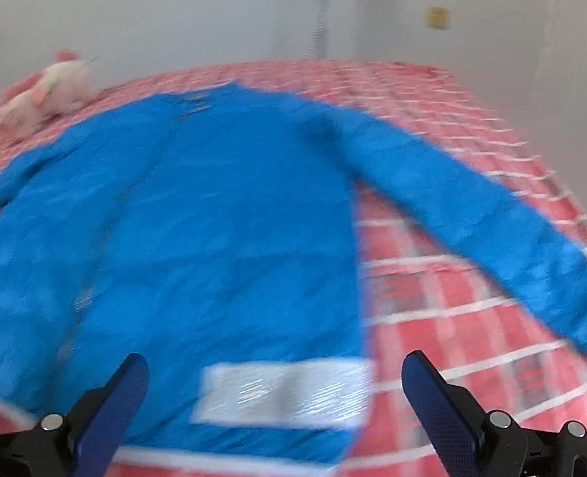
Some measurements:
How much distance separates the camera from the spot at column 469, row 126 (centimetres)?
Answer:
~48.9 cm.
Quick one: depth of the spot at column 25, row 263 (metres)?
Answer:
~0.230 m.
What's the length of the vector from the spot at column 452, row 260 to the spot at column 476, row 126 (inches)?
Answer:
~15.2 in.
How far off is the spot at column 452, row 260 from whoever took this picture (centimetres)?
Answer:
~26.3 cm.
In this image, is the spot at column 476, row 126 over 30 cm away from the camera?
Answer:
Yes.
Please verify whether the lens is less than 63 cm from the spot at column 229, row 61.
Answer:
No.
